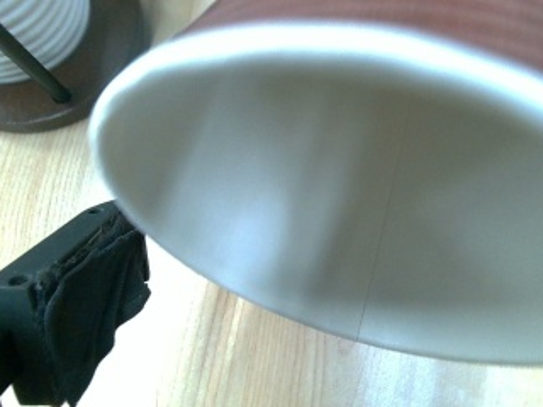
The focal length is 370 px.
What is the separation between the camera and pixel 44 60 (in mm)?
162

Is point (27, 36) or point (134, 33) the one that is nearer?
point (27, 36)

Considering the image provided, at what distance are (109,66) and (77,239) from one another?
0.427 feet

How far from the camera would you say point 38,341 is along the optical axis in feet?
0.203

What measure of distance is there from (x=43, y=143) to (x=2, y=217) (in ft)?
0.125

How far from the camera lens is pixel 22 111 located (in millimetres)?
167

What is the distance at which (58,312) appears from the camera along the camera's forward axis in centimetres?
6.4

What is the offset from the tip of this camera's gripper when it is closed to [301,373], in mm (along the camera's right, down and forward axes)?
(-2, 71, 55)

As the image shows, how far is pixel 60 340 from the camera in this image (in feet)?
0.211

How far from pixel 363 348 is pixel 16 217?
170 millimetres

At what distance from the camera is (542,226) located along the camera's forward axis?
0.064 metres

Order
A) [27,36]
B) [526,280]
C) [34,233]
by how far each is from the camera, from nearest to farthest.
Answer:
[526,280] → [27,36] → [34,233]

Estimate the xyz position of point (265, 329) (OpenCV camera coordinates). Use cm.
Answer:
(-0.2, 5.8, 16.9)

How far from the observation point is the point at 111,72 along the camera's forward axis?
17.3cm

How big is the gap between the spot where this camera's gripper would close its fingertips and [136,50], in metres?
0.134

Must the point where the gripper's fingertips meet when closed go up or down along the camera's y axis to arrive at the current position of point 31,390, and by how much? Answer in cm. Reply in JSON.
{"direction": "down", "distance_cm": 2.6}

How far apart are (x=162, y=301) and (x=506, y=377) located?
0.169 metres

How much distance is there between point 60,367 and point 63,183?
130 millimetres

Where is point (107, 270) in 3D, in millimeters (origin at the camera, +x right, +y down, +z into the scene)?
(-32, 13, 73)

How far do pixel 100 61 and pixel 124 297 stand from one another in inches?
5.39

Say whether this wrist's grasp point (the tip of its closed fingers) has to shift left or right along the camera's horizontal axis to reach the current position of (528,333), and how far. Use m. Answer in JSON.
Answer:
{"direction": "right", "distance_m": 0.033}

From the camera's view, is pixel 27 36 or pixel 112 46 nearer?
pixel 27 36

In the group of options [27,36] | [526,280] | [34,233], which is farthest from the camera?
[34,233]

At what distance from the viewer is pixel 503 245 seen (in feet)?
0.239

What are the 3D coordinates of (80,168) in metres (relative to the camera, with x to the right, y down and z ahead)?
(-0.089, -0.016, 0.176)

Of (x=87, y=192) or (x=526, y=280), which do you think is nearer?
(x=526, y=280)

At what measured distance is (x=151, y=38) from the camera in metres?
0.189
